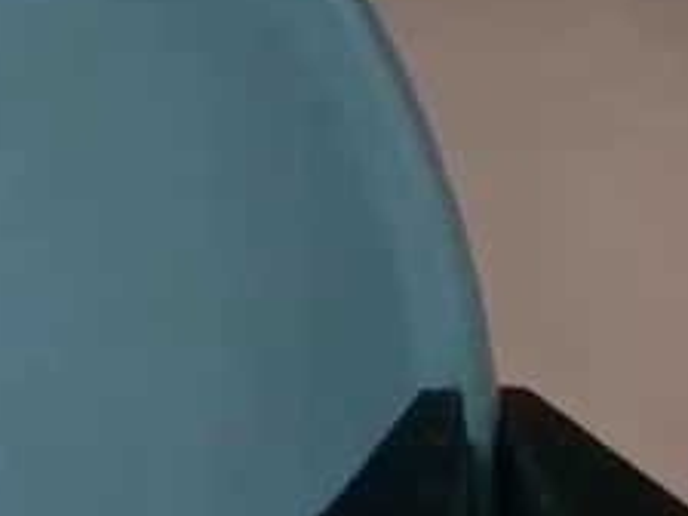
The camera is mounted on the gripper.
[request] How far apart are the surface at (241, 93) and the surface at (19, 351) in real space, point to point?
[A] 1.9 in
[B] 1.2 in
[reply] [A]
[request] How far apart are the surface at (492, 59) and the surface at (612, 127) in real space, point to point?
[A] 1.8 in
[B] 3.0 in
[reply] [A]
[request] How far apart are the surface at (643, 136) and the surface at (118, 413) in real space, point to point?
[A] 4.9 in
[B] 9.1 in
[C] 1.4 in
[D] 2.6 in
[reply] [B]
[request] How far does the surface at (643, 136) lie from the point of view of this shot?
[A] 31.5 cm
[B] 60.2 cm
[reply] [A]
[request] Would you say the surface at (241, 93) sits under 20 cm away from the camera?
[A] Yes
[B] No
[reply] [A]
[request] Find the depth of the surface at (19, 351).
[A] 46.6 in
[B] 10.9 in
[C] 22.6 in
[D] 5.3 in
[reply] [D]
